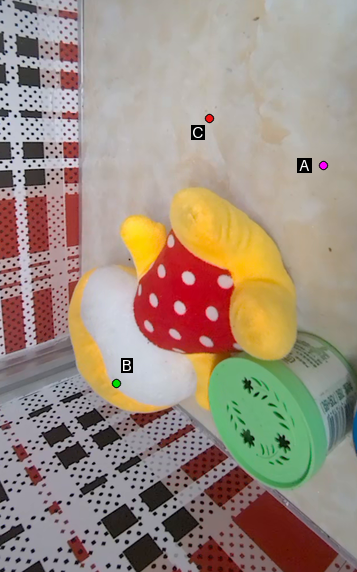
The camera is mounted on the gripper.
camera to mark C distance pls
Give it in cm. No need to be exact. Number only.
26
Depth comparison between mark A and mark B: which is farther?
mark B
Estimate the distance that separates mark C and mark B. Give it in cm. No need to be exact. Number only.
20
